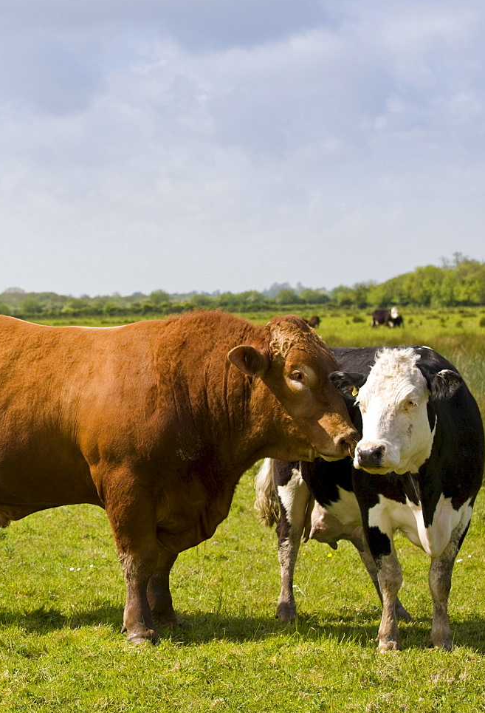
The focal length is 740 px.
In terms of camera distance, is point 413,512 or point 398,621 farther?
point 398,621

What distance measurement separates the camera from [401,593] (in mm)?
7015

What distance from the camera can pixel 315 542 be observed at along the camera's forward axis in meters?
8.91

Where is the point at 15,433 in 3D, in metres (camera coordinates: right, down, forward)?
(-1.74, 0.59, 5.67)

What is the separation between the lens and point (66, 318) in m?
77.9

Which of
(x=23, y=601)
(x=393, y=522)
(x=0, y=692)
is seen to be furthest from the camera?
(x=23, y=601)

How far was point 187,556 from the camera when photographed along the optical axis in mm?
8075

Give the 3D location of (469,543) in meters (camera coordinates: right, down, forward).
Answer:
(2.63, 2.17, 8.59)

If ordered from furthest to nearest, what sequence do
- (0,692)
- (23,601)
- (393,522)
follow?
(23,601) → (393,522) → (0,692)

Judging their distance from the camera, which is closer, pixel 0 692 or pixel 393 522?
pixel 0 692

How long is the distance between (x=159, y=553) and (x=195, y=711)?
1645 millimetres

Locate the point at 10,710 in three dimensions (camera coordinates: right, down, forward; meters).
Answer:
(-1.38, 2.11, 4.42)

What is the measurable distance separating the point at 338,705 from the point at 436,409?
2083 mm

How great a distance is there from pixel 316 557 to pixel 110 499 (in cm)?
349

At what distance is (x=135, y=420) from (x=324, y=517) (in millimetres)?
2054

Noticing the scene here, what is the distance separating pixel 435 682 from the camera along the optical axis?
4741 mm

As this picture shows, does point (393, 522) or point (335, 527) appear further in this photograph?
point (335, 527)

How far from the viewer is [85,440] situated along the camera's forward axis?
5.54 meters

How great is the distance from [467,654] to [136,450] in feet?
9.01

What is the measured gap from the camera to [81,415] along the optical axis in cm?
559

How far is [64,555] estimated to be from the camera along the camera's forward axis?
8.01 metres

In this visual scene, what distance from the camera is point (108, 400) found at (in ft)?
18.1

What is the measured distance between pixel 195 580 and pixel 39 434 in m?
2.51
